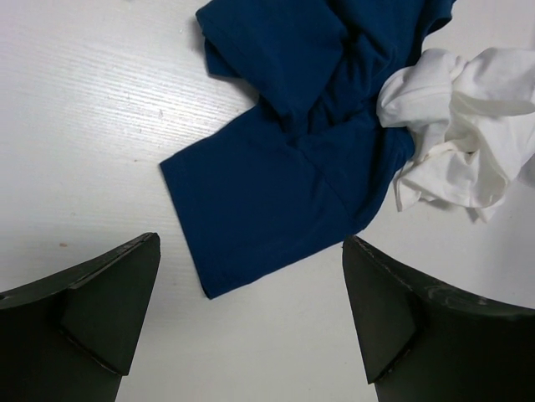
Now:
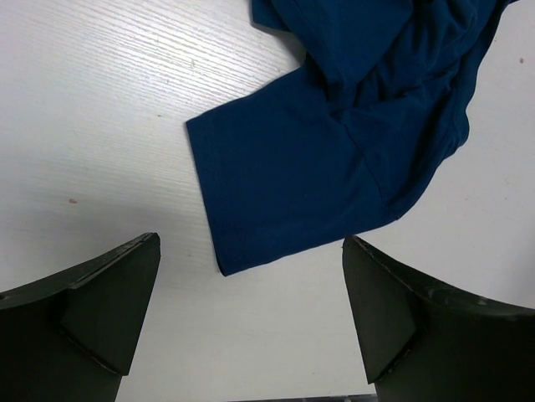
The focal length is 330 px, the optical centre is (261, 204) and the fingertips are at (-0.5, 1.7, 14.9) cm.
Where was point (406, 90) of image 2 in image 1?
[352, 115]
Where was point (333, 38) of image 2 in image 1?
[277, 79]
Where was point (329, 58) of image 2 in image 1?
[277, 95]
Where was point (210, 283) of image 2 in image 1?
[197, 308]
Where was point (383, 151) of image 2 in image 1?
[341, 169]
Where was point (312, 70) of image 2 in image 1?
[265, 107]
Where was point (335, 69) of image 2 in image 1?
[284, 103]
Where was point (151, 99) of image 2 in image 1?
[127, 147]
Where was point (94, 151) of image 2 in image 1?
[80, 197]
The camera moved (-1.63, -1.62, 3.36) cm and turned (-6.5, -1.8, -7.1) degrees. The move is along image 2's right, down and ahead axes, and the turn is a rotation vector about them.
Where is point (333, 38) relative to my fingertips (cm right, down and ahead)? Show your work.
In image 1: (277, 79)
Lens distortion: small
Corrected for the turn = (277, 79) rotated by (6.5, 1.8, 7.1) degrees = (307, 38)
Disparity in x = 307 − 333 = -26 px
Pixels from centre = 307 − 261 = 46 px
Depth = (focal length × move right − pixels from centre × move ahead) / disparity = (330 × (-1.63) − 46 × 3.36) / (-26) = (-537.9 − 154.56) / (-26) = -692.46 / (-26) = 26.6 cm
Right of the camera ≈ 5.9 cm
Down from the camera ≈ -13.5 cm
Offset = (right, down, depth) − fingertips = (5.9, -13.5, 26.6) − (-0.5, 1.7, 14.9) = (6.4, -15.2, 11.7) cm
Between the fingers? no
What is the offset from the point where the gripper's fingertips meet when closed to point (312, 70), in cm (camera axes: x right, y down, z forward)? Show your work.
In image 1: (265, 107)
Lens distortion: small
Corrected for the turn = (265, 107) rotated by (6.5, 1.8, 7.1) degrees = (291, 67)
Disparity in x = 291 − 312 = -21 px
Pixels from centre = 291 − 261 = 30 px
Depth = (focal length × move right − pixels from centre × move ahead) / disparity = (330 × (-1.63) − 30 × 3.36) / (-21) = (-537.9 − 100.8) / (-21) = -638.7 / (-21) = 30.4 cm
Right of the camera = (x − centre x) × depth / focal length = (312 − 261) × 30.4 / 330 = 4.7 cm
Down from the camera = (y − centre y) × depth / focal length = (70 − 204) × 30.4 / 330 = -12.3 cm
Offset = (right, down, depth) − fingertips = (4.7, -12.3, 30.4) − (-0.5, 1.7, 14.9) = (5.2, -14.0, 15.5) cm
Between the fingers? no
